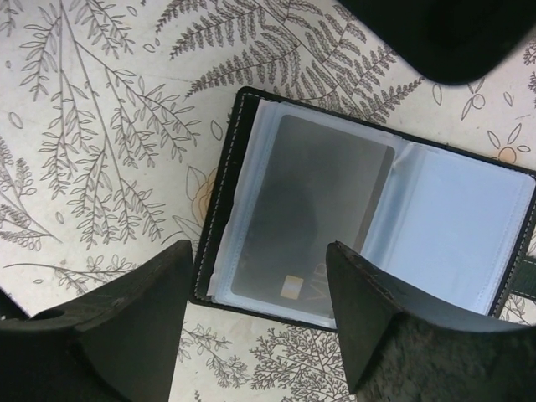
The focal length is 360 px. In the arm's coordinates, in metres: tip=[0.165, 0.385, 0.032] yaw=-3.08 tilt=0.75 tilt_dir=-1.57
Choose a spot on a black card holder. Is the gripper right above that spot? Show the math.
Black card holder: pixel (248, 98)
Where the gripper would land: (256, 236)
Error right in the picture ≈ -0.003 m
Error up in the picture ≈ 0.064 m
Picture right, in the arm's axes = (cos(yaw), sin(yaw)) = (cos(-3.08), sin(-3.08)) = (-0.998, -0.062)
Picture up, in the arm's axes = (-sin(yaw), cos(yaw)) = (0.062, -0.998)
Move = error right × picture right + error up × picture up = -0.003 × (-0.998, -0.062) + 0.064 × (0.062, -0.998) = (0.007, -0.064) m
Goal = tip + move = (0.165, 0.385) + (0.007, -0.064) = (0.172, 0.321) m
Distance to move = √(0.007² + (-0.064)²) = 0.064 m
Lined up (within 0.02 m)? 0.064 ≥ 0.02, so no
